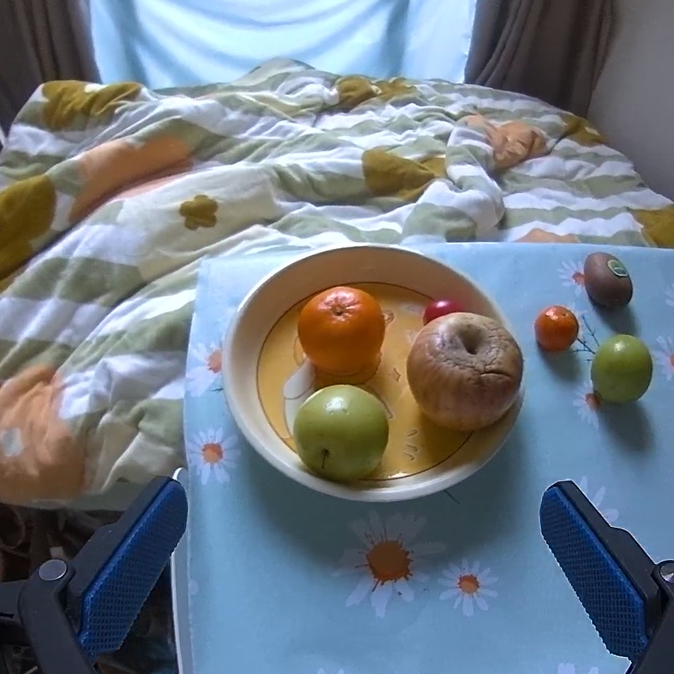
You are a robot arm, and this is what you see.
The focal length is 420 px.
Query: Once the photo is flipped left to right, which side of the frame holds the kiwi, left or right?
Result: left
Query: To pan the camera from the kiwi toward the small orange mandarin @ (340,326), which way should it not turn, right or left?
Result: right
